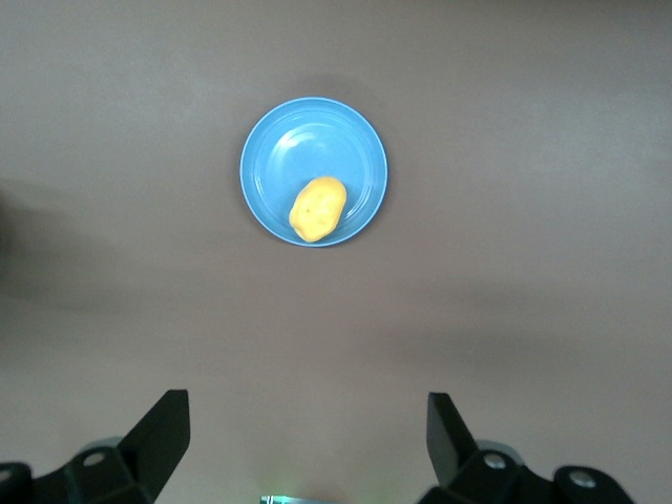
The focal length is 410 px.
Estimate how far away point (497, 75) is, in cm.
54.9
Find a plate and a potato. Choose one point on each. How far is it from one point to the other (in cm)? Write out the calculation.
Plate: at (271, 146), depth ~ 55.9 cm
Potato: at (316, 208), depth ~ 53.1 cm
Gap across the image ~ 10.9 cm
Depth gap = 55.9 - 53.1 = 2.8 cm
Distance = sqrt(gap across the image**2 + depth gap**2) = sqrt(10.9**2 + 2.8**2) = 11.3 cm
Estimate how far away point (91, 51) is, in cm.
54.4
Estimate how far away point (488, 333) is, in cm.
62.2
